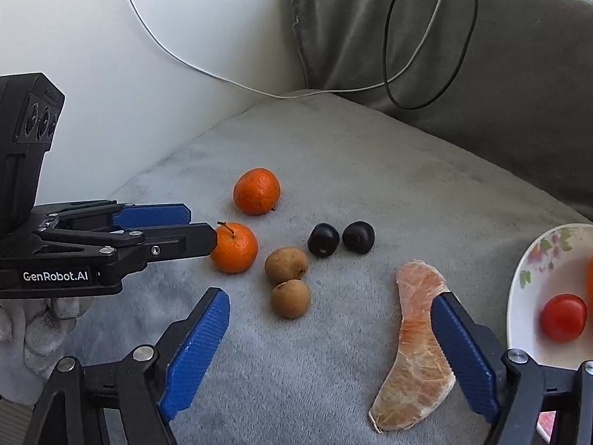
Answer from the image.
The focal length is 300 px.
Q: Must the flowered plate at <555, 263> go left or right to be in the horizontal centre of the picture?
A: left
Q: Which way must the peeled pomelo segment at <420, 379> move to reach the small round brown fruit at <289, 298>, left or right?
A: left
Q: Is the small round brown fruit at <289, 298> wider than a width of 0.5 inches? Answer yes or no.
A: yes
